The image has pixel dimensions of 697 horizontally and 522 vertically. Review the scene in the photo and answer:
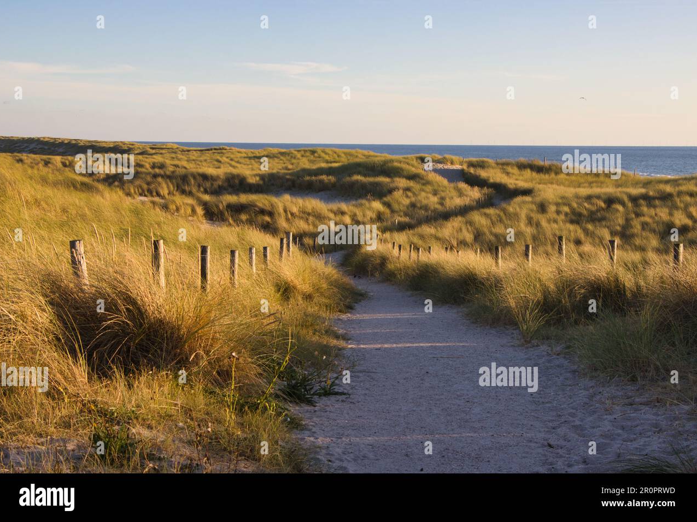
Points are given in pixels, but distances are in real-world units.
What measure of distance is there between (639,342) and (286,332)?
13.7 ft

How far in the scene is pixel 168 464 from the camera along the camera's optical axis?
3.23 metres

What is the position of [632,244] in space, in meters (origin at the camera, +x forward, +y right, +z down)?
(18.04, 9.62, -0.56)

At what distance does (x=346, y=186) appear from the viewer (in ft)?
113

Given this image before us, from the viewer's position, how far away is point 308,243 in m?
21.6

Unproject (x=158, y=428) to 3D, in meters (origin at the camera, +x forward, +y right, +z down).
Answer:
(3.61, -1.29, 1.14)

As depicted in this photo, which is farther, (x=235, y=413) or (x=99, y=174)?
(x=99, y=174)

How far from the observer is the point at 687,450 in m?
3.93

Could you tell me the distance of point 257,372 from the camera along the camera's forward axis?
5170 mm

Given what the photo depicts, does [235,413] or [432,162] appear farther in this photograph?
[432,162]

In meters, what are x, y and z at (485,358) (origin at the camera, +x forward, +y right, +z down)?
(7.37, 1.89, 1.35)

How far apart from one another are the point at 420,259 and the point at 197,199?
49.1 feet

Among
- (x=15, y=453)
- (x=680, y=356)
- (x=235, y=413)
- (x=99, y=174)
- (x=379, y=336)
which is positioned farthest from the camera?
(x=99, y=174)

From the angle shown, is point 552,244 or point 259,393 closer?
point 259,393

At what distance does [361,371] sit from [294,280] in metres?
3.72

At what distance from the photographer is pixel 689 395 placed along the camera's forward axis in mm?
4887

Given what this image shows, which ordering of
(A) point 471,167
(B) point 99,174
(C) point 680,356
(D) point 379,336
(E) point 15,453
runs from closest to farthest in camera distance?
(E) point 15,453, (C) point 680,356, (D) point 379,336, (B) point 99,174, (A) point 471,167

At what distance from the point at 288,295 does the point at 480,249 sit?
37.2ft

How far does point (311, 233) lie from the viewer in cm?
2350

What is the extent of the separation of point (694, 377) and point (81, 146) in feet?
251

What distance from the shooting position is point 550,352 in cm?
723

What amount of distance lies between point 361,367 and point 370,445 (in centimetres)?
256

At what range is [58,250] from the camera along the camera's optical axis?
6.67 metres
